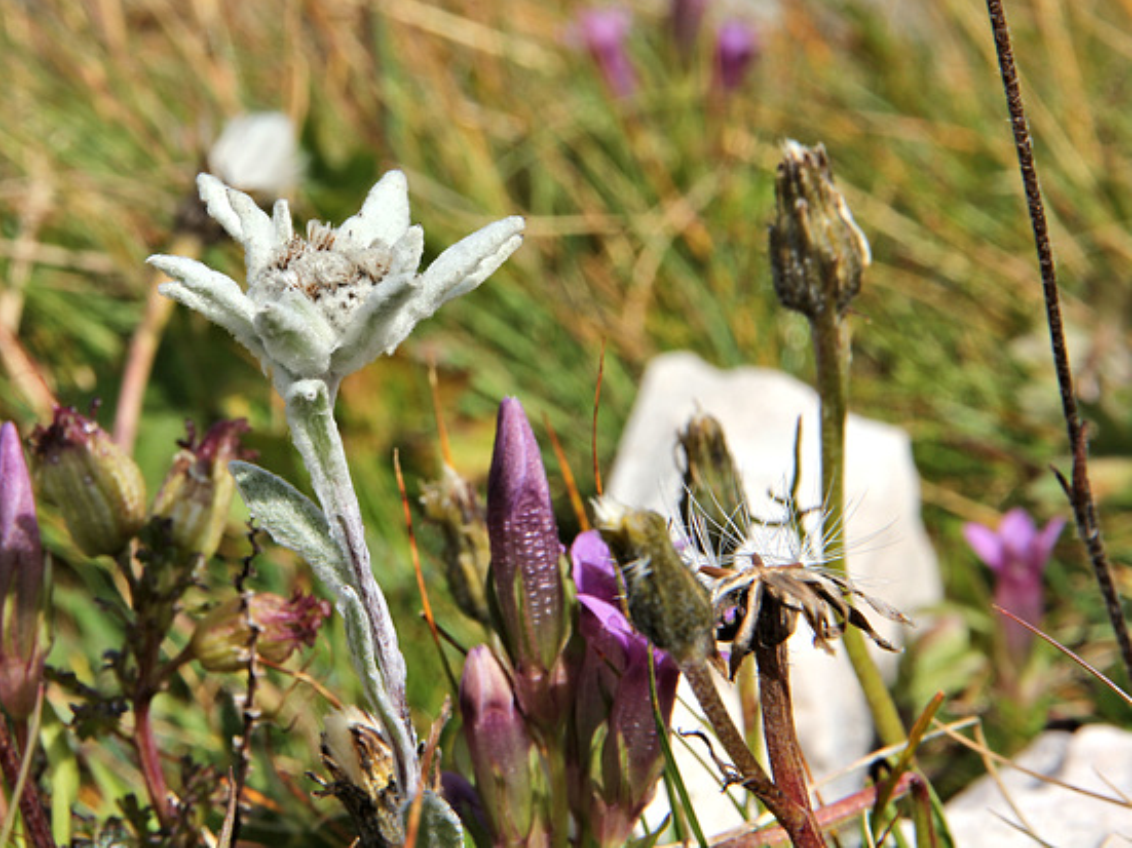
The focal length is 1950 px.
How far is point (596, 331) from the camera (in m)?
0.34
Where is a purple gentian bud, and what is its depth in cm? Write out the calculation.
Location: (529, 565)
Edges: (508, 401), (545, 721)
Span in pixels = sqrt((545 - 508)**2 + (721 - 401)**2) = 322 px
True span ~ 2.8 cm
Distance from the camera = focal length * true span / span in pixels = 1950 * 2.8 / 322 = 17.0 cm
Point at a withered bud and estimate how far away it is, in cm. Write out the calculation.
Location: (814, 237)
Edges: (798, 142), (824, 313)
Span in pixels = sqrt((824 - 798)**2 + (313 - 142)**2) = 173 px
True span ~ 1.6 cm
Distance from the camera = focal length * true span / span in pixels = 1950 * 1.6 / 173 = 18.0 cm
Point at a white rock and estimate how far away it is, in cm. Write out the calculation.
Location: (765, 481)
Edges: (736, 370), (859, 785)
Span in pixels = sqrt((859 - 736)**2 + (785 - 370)**2) = 433 px
True span ~ 5.6 cm
Distance from the camera = focal length * true span / span in pixels = 1950 * 5.6 / 433 = 25.2 cm
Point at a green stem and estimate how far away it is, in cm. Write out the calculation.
Location: (833, 512)
Edges: (828, 302), (886, 742)
Span in pixels = sqrt((886 - 828)**2 + (742 - 302)**2) = 444 px
True span ~ 4.2 cm
Distance from the camera = focal length * true span / span in pixels = 1950 * 4.2 / 444 = 18.4 cm
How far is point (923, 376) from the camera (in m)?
0.32
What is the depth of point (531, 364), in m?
0.33
